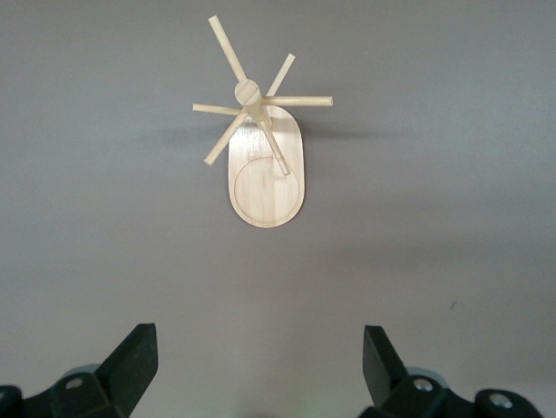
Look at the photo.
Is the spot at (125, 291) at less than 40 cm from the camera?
no
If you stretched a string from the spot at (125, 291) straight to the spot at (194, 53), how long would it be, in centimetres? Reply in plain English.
The estimated distance from the spot at (194, 53) to the spot at (125, 291) is 46.1 cm.
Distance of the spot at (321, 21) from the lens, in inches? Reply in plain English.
The range from the camera to the spot at (321, 21) is 24.0 in.
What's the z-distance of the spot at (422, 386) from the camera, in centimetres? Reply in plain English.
The spot at (422, 386) has a depth from the camera of 10.2 cm.
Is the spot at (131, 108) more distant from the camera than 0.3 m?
yes
